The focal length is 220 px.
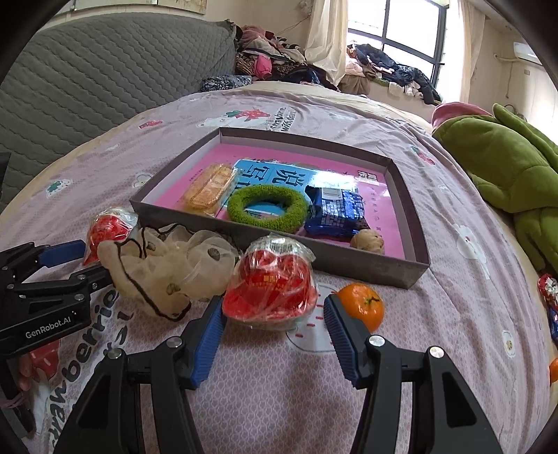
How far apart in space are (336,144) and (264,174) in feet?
0.442

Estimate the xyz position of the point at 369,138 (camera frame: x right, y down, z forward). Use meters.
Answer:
(0.213, -0.241, 0.416)

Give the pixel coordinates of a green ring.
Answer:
(269, 206)

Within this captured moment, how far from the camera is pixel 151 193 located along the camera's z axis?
0.702 feet

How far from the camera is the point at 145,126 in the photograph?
42.3 cm

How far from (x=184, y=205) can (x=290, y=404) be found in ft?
0.614

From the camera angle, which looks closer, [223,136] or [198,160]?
[198,160]

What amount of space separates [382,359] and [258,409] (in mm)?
78

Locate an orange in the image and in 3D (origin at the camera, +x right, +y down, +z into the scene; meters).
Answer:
(361, 306), at (0.054, 0.040, 0.127)

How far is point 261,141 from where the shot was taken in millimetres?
327

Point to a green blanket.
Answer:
(506, 164)

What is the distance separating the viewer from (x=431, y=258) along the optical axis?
192 millimetres

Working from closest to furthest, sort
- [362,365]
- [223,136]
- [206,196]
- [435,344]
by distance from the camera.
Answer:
[362,365] < [435,344] < [206,196] < [223,136]

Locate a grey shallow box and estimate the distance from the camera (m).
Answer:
(412, 224), 0.201 m

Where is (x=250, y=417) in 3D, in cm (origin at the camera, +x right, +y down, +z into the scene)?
(-1.5, 9.7, 9.0)

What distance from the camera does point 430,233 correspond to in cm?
22.2

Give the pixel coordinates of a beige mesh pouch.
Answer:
(167, 265)

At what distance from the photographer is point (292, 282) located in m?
0.110

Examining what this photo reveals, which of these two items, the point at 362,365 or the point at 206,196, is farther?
the point at 206,196

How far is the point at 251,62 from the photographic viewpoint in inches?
48.18

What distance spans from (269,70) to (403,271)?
177.6 cm

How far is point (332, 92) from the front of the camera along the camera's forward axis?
107.2 centimetres

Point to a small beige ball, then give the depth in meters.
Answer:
(368, 241), 0.165 meters
